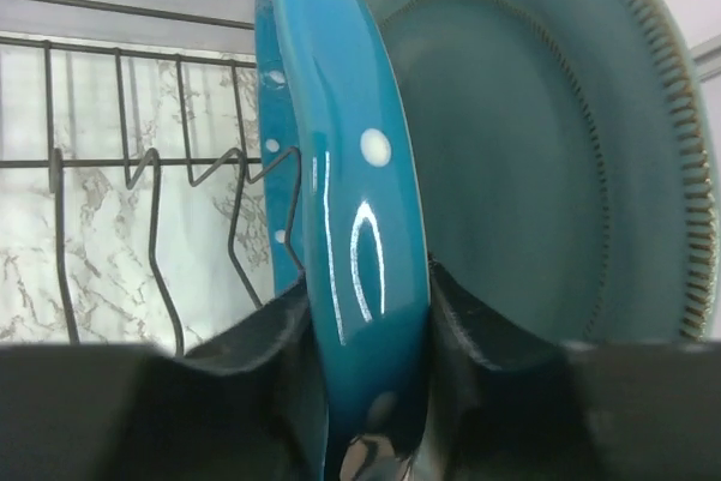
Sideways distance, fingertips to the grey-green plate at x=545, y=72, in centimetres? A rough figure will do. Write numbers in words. right five centimetres
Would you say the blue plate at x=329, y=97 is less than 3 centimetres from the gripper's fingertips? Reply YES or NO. NO
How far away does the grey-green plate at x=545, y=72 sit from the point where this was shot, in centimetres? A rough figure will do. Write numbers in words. thirteen centimetres
